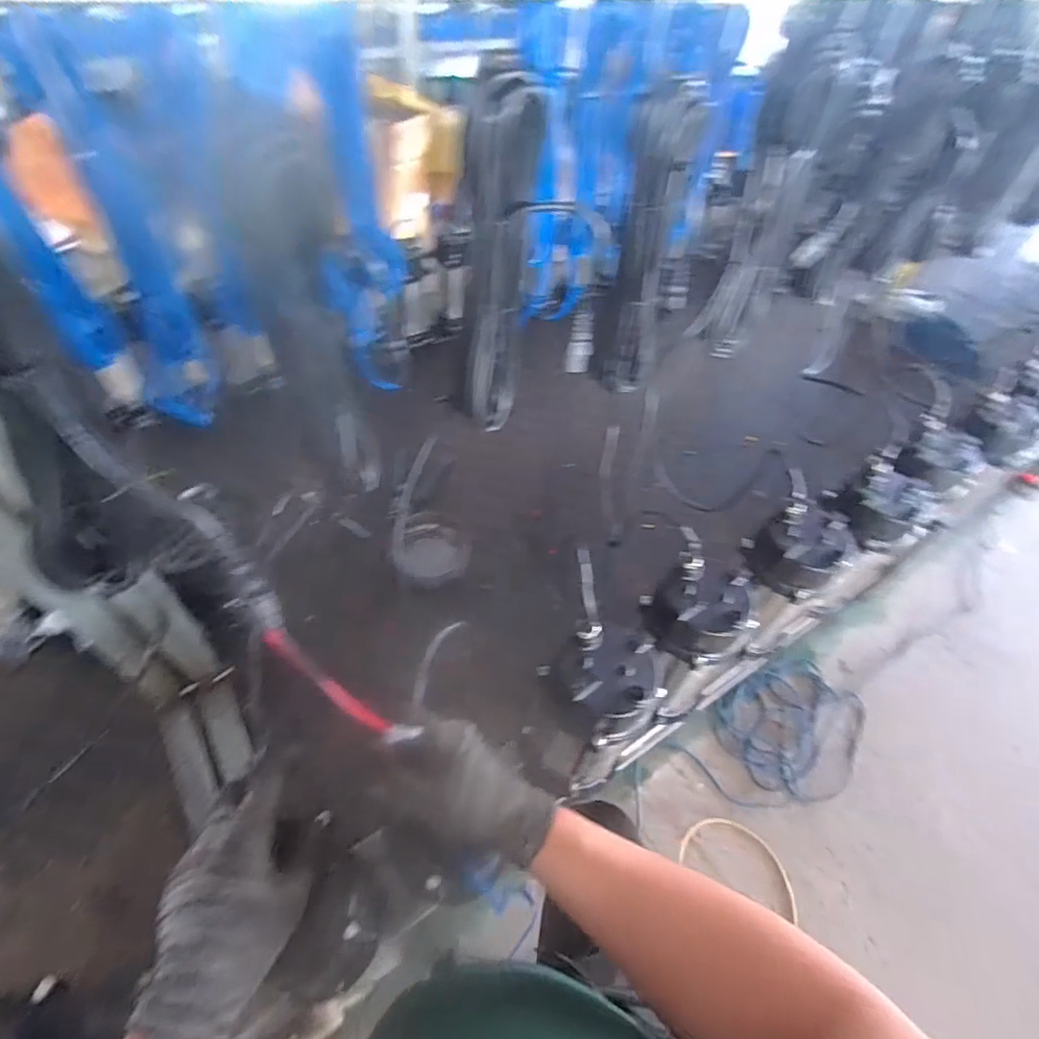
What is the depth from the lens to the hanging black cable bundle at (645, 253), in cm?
64.1
